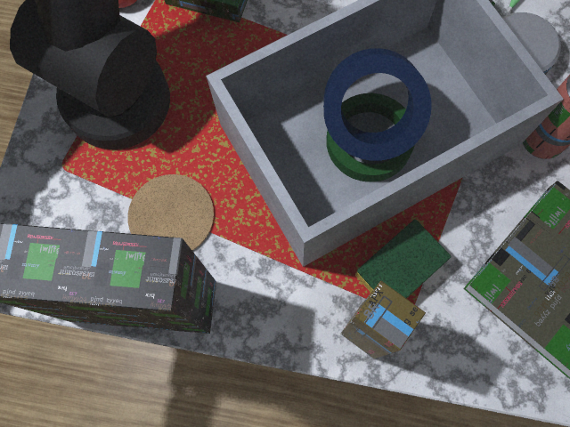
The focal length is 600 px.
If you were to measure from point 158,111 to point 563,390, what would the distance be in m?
0.544

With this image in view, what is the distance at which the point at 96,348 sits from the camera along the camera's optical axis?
4.212ft

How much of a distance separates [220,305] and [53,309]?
0.193m

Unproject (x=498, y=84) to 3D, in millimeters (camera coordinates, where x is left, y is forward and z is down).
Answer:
(-240, 670, -145)

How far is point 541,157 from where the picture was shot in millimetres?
701

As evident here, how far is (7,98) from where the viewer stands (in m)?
1.450

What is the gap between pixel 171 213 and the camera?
2.269 feet

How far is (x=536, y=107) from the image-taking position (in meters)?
0.593

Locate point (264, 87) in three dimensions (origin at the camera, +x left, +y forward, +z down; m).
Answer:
(0.022, 0.673, -0.141)

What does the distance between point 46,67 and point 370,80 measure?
14.49 inches

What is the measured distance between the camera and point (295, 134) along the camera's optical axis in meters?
0.716

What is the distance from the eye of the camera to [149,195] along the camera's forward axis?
2.290ft

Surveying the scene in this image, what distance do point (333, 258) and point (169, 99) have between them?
0.276 meters

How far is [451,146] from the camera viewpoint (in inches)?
27.90

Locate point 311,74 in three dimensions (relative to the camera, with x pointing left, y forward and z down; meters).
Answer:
(-0.031, 0.703, -0.164)

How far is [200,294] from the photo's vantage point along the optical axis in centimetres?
57.9
